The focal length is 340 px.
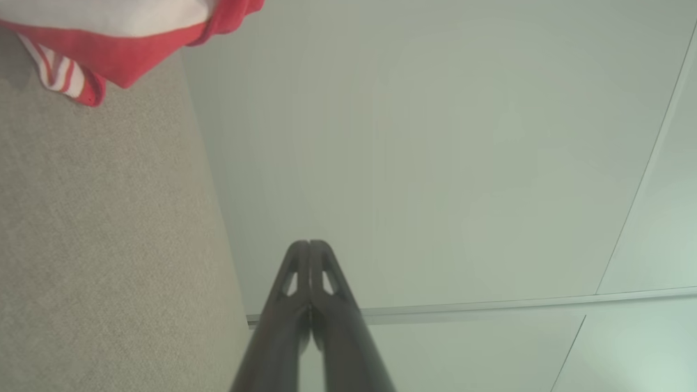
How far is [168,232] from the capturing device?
269 millimetres

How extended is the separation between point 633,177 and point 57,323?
2.887ft

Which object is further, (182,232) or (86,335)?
(182,232)

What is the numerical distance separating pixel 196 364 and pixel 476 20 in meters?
0.614

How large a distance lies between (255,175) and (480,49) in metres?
0.470

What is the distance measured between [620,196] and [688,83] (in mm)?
226

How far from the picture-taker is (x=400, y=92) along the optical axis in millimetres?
621

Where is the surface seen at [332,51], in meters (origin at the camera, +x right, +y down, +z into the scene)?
(-0.028, -0.247, 0.586)

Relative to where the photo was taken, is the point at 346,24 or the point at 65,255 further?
the point at 346,24

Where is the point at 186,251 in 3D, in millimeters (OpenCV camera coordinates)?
(-150, 51, 303)

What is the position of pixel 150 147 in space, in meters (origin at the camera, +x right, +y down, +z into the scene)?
(-0.154, -0.037, 0.251)

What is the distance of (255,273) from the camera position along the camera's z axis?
832 mm

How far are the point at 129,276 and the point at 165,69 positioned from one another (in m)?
0.189

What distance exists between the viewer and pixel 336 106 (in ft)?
2.078

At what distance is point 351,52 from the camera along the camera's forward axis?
0.588 meters

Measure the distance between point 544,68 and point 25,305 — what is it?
70.6 cm

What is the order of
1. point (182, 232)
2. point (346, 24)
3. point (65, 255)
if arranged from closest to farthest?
point (65, 255), point (182, 232), point (346, 24)

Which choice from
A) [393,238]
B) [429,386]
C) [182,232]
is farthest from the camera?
[429,386]

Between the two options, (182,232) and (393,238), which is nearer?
(182,232)

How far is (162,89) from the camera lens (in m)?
0.284

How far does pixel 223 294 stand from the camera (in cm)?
41.0

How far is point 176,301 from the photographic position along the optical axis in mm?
271

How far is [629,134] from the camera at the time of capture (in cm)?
63.9
